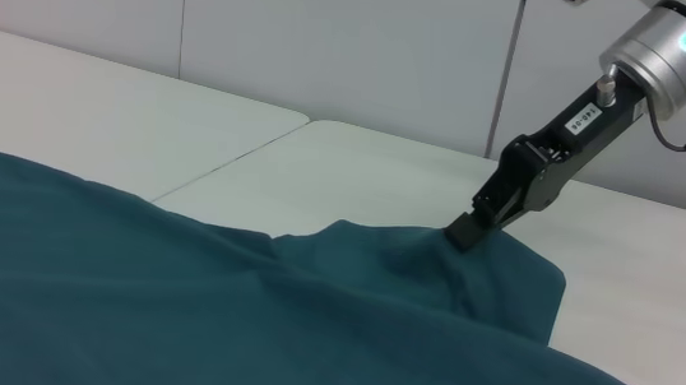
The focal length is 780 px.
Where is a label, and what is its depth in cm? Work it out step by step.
Location: (591, 111)
Edges: (570, 130), (596, 107)
Apparent span = √((596 - 570)² + (130 - 107)²) = 35 px
True span ≈ 2.2 cm
Depth = focal length × true span / apparent span = 780 × 2.2 / 35 = 49.0 cm
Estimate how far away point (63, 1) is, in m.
1.016
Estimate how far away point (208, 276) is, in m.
0.500
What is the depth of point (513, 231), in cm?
64.3
